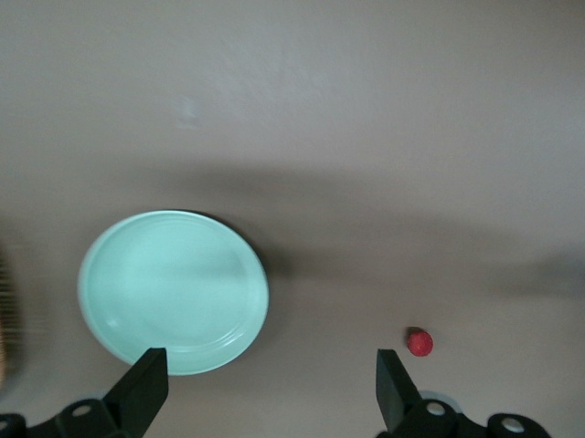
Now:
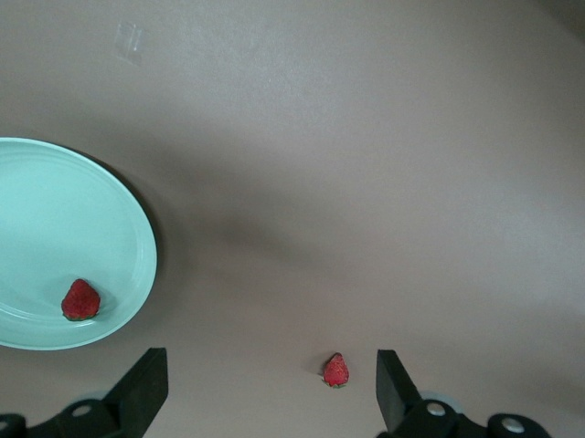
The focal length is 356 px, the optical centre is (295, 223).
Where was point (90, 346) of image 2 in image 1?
[237, 360]
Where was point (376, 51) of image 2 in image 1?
[382, 29]
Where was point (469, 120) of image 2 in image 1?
[495, 49]
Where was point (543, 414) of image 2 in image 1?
out of view
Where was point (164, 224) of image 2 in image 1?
[259, 243]
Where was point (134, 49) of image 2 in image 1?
[191, 115]
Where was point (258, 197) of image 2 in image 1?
[326, 193]
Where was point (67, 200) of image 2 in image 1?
[183, 250]
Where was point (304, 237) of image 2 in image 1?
[379, 213]
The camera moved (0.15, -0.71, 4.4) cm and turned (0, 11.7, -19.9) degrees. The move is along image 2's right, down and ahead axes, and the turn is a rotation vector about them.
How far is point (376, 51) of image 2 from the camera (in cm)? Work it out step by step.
Same point in image 1: (382, 29)
Lens distortion: small
Corrected for the turn = (382, 29) rotated by (0, -11.7, 19.9) degrees = (366, 65)
Disparity in y = 65 - 51 = 14 px
Pixels from centre = 65 - 223 = -158 px
Depth = (focal length · move down - pixels from centre · move ahead) / disparity = (356 · (-0.71) - (-158) · 4.4) / 14 = (-252.76 - (-695.2)) / 14 = 442.44 / 14 = 31.6 cm
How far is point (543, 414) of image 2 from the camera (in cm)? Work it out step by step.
Same point in image 1: out of view, so can't triangulate
Depth ≈ 52.1 cm
